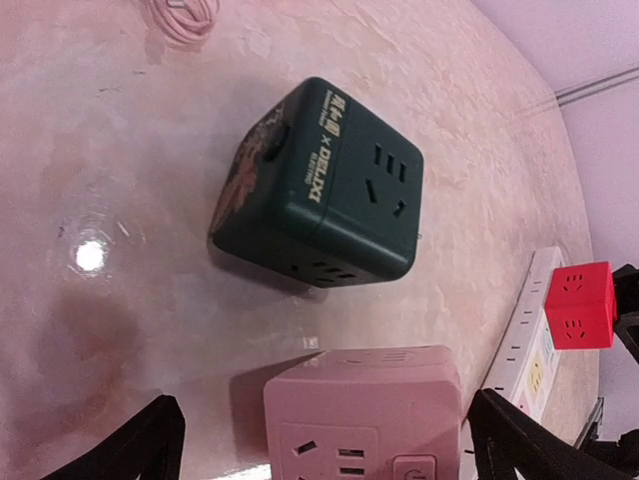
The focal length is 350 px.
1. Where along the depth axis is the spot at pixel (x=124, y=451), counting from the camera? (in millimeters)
62 mm
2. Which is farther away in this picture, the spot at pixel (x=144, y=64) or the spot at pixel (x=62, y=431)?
the spot at pixel (x=144, y=64)
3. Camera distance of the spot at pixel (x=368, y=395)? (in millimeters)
88 mm
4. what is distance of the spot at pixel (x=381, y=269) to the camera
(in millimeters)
114 mm
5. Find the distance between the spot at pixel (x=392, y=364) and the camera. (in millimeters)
111 mm
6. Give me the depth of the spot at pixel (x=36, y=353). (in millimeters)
88 mm
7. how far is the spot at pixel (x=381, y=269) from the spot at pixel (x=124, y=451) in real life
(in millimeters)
92 mm
